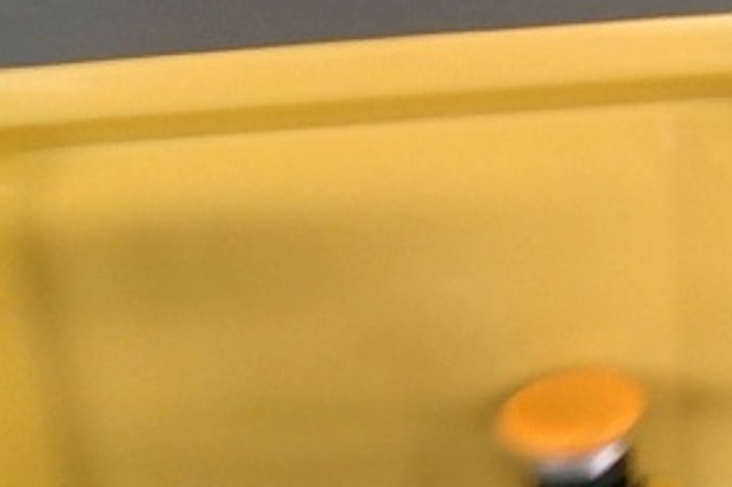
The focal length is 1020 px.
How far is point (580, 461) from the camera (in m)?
0.266
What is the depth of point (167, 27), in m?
0.276
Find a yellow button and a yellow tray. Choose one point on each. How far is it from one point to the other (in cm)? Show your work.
Yellow button: at (564, 414), depth ≈ 27.7 cm
Yellow tray: at (209, 309), depth ≈ 29.3 cm
Difference across the image ≈ 10.5 cm
Depth difference = 29.3 - 27.7 = 1.6 cm
Distance = sqrt(difference across the image^2 + depth difference^2) = sqrt(10.5^2 + 1.6^2) = 10.6 cm
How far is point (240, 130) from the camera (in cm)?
27.8
